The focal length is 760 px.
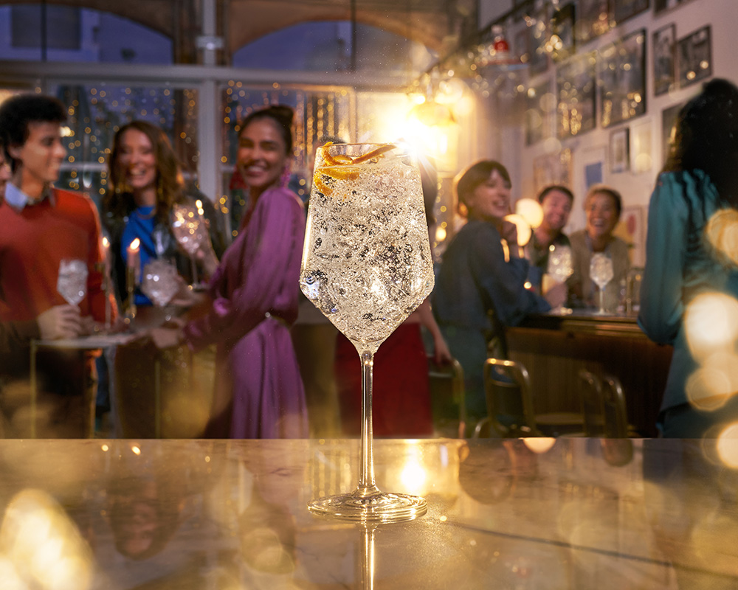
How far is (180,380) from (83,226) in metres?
0.53

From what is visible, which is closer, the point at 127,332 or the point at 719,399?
the point at 719,399

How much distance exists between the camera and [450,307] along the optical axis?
2875 mm

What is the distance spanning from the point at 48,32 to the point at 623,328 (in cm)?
479

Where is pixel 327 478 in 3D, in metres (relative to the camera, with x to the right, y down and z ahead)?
(-0.03, 0.12, 0.49)

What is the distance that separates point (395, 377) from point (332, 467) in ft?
4.76

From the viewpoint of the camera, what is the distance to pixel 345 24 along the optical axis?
18.7ft

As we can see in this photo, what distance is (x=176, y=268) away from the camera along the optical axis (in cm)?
238

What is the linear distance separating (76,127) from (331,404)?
3.91 metres

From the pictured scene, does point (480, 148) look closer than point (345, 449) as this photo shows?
No

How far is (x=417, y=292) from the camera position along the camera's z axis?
49 cm

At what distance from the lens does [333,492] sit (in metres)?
0.45

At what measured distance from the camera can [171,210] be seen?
8.16 feet

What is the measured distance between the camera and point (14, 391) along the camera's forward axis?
2.11 m

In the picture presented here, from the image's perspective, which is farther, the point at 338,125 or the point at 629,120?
the point at 338,125

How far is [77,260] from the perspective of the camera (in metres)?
2.13

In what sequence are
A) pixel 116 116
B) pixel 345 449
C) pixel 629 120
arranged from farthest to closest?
pixel 116 116
pixel 629 120
pixel 345 449

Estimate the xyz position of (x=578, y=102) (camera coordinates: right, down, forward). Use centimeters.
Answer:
(144, -131, 521)

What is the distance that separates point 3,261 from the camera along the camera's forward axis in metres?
2.06

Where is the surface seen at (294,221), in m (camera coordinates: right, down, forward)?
(-0.17, -0.17, 1.73)

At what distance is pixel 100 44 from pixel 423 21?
2.55m

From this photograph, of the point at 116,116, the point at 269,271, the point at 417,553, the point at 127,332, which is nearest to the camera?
the point at 417,553

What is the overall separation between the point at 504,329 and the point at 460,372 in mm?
520
